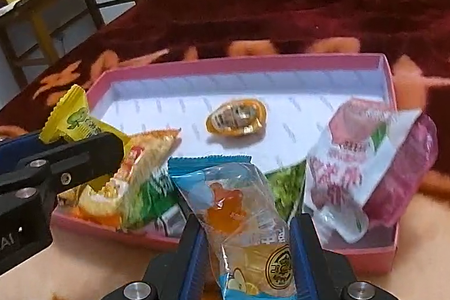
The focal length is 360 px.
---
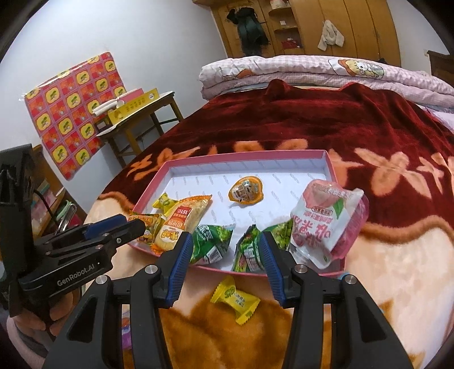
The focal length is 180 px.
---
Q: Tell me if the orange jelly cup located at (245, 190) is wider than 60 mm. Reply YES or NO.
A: NO
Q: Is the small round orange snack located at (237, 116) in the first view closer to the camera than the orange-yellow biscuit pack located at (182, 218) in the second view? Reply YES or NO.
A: NO
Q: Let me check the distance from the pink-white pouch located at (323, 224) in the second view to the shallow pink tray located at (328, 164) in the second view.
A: 115 mm
